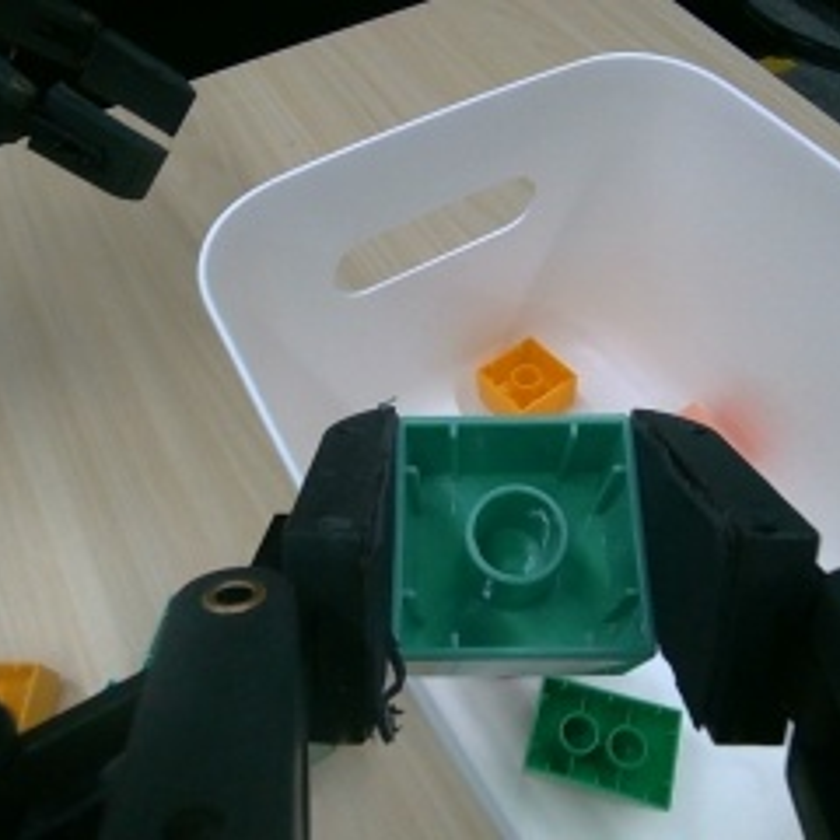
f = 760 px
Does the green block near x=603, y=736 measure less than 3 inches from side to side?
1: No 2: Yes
2
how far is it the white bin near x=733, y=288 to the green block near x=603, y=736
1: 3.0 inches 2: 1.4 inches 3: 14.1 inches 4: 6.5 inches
4
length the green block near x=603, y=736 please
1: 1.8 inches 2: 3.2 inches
1
